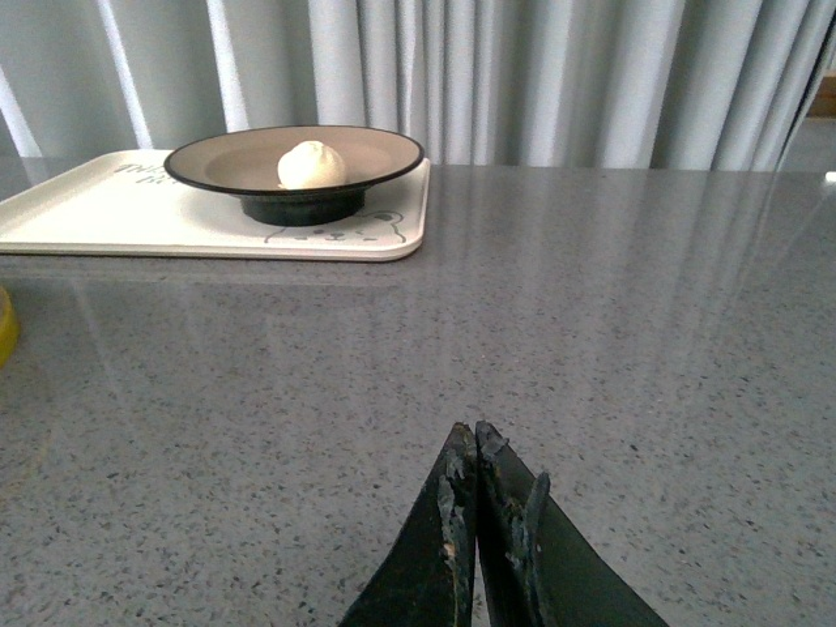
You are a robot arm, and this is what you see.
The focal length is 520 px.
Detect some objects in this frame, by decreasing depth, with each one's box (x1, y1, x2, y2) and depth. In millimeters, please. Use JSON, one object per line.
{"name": "white curtain", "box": [0, 0, 836, 170], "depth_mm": 580}
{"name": "white tray", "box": [0, 150, 430, 261], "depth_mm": 509}
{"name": "brown bowl", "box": [165, 125, 425, 226], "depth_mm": 499}
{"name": "yellow object", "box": [0, 287, 20, 367], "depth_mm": 300}

